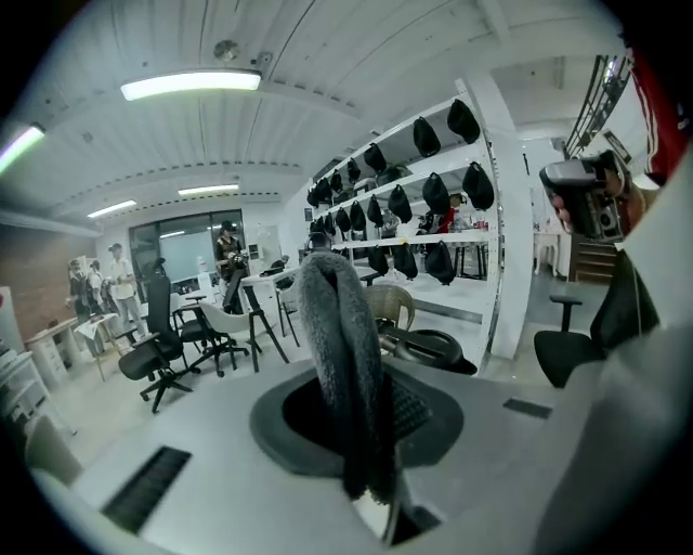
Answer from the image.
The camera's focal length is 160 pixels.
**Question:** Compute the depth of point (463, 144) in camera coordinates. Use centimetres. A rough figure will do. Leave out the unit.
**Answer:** 105

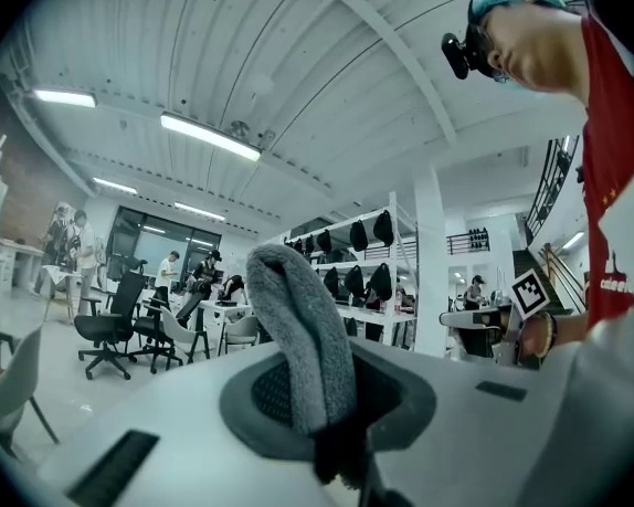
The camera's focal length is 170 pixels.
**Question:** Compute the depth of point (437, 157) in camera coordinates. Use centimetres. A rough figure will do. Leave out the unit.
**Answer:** 144

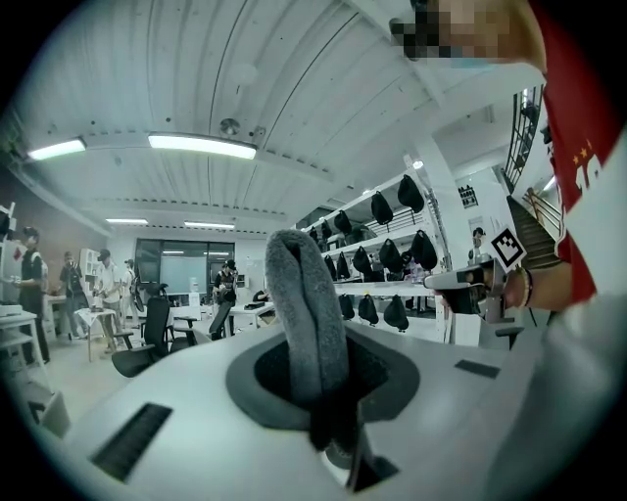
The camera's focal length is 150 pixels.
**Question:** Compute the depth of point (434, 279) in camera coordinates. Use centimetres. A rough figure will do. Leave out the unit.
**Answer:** 23

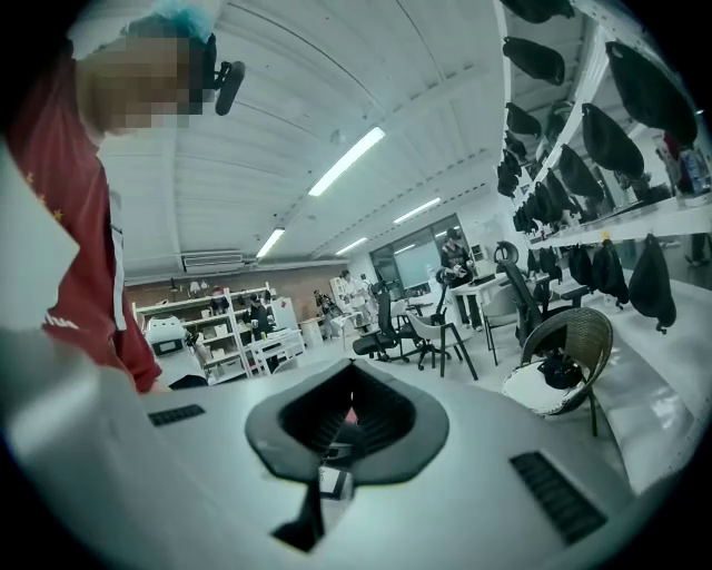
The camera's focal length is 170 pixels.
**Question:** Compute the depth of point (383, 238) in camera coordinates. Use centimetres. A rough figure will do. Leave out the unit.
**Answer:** 496

